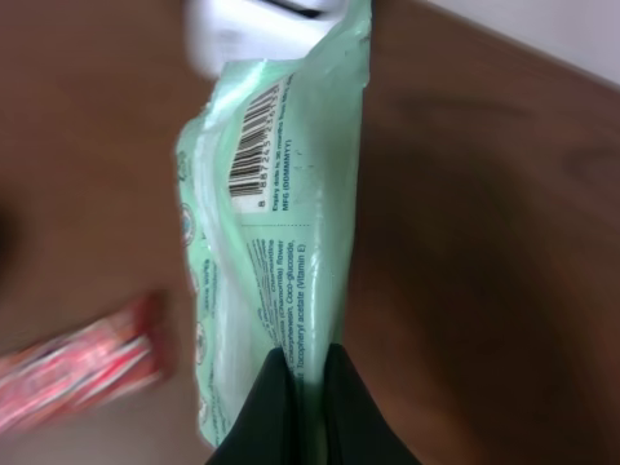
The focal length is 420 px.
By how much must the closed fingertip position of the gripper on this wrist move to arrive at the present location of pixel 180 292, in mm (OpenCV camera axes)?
(-77, 2, 161)

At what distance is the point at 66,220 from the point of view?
0.850 feet

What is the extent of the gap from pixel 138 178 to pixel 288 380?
0.230m

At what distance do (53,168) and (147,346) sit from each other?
0.135 m

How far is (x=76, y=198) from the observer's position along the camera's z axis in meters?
0.264

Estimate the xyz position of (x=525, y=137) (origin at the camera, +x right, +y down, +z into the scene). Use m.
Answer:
(0.167, -0.074, 0.329)

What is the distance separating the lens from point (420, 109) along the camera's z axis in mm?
323

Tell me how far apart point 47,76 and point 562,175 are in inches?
15.15

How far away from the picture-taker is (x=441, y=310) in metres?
0.277

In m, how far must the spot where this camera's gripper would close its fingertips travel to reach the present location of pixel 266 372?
0.018

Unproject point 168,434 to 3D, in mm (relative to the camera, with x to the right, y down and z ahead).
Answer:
(-79, 113, 232)

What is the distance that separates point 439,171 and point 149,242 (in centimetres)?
20.8

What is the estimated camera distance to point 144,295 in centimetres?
25.2

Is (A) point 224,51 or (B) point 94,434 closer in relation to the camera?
(B) point 94,434

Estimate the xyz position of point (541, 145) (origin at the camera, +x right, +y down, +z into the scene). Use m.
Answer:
(0.181, -0.068, 0.329)

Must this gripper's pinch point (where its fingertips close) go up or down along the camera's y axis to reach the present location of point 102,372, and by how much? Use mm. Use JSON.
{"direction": "down", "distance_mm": 40}

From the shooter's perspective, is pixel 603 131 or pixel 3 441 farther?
pixel 603 131

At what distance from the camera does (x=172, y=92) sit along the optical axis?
296 millimetres

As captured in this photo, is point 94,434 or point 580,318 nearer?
point 94,434

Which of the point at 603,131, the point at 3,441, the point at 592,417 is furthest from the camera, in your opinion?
the point at 603,131

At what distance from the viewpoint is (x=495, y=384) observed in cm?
26.8

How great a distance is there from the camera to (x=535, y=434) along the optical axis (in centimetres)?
26.2

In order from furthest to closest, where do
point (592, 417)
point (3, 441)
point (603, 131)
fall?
point (603, 131) → point (592, 417) → point (3, 441)

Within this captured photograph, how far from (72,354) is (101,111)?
0.162m

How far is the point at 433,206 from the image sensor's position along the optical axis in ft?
0.983

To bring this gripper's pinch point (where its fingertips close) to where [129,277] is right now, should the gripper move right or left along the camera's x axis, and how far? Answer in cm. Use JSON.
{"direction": "left", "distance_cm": 10.8}

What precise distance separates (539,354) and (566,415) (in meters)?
0.039
